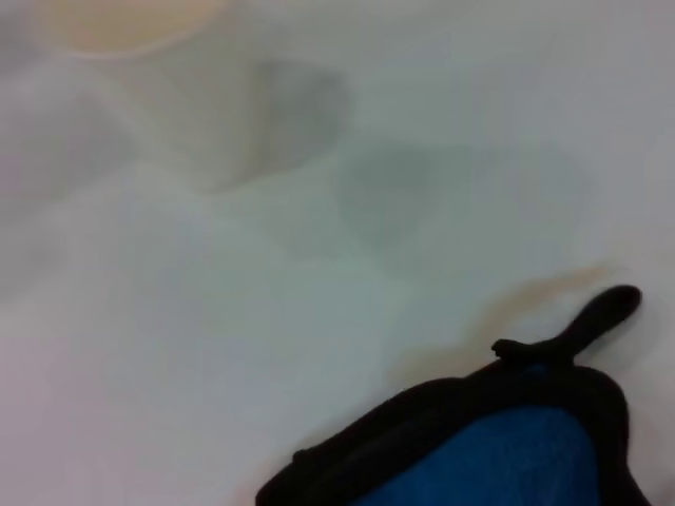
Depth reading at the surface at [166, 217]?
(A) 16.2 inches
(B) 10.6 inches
B
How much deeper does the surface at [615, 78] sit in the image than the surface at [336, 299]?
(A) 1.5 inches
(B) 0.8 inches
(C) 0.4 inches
A
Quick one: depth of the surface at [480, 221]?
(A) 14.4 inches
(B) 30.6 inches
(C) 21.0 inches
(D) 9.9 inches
D
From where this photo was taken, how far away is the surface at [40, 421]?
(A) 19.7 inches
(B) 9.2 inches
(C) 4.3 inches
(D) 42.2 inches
B
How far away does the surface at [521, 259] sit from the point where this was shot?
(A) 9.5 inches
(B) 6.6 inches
A
